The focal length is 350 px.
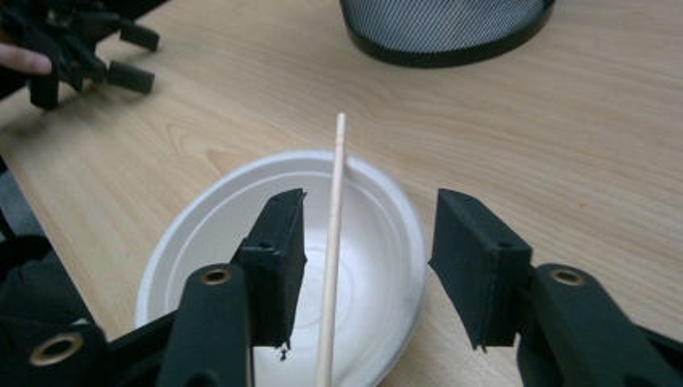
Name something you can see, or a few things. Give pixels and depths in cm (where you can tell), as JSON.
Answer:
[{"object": "black mesh waste bin", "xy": [447, 28]}, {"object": "white paper bowl", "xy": [379, 242], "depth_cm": 17.7}, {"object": "thin wooden stick", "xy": [332, 242]}]

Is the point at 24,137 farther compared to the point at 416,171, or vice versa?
the point at 24,137

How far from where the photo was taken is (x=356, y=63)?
1.028ft

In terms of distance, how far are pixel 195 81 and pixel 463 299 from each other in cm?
35.5

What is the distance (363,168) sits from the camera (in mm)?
176

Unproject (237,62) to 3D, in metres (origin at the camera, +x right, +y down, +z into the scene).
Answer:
(-0.106, -0.138, 0.363)

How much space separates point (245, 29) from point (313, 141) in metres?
0.222

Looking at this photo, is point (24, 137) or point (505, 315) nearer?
point (505, 315)

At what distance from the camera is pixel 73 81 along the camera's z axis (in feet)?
1.091

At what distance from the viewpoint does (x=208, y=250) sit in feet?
0.605

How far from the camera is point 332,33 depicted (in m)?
0.355

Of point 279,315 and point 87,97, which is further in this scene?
point 87,97

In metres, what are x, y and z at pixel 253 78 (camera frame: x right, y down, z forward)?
(-0.083, -0.112, 0.336)

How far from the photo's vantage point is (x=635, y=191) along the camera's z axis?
0.612 feet

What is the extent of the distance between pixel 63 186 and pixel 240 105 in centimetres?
16.7

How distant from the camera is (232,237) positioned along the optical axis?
19.3 cm

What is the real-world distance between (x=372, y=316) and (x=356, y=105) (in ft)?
0.561

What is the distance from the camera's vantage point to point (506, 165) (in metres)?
0.214
